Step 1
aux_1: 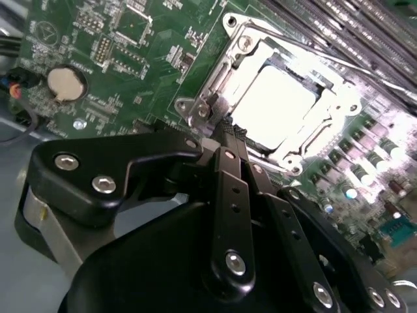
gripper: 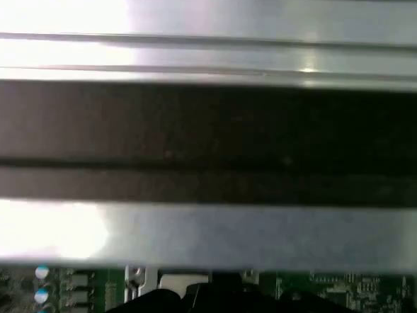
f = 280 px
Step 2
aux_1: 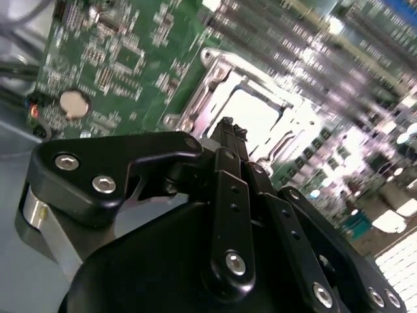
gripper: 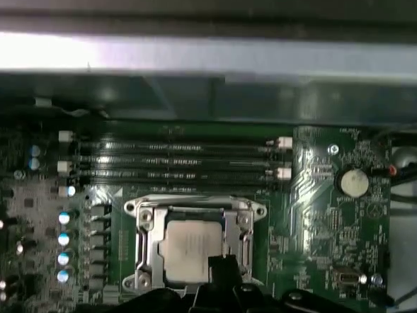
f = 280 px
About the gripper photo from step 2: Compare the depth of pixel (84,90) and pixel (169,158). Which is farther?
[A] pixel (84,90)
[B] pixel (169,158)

[B]

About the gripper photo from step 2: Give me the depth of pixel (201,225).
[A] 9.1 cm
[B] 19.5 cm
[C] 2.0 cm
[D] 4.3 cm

[B]

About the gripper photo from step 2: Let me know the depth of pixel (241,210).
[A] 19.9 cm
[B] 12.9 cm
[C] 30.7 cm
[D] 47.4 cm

[A]

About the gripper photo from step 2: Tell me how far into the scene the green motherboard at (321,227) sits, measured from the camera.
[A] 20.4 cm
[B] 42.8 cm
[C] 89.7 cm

[A]

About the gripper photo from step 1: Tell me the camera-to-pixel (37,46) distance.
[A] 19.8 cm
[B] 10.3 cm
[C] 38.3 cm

[A]

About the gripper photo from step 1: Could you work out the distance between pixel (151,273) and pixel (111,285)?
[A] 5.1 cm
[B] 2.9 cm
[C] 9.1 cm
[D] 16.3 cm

[B]

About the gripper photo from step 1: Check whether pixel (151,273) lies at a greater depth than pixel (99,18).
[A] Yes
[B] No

[B]

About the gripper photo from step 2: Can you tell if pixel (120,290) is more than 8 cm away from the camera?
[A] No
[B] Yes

[B]

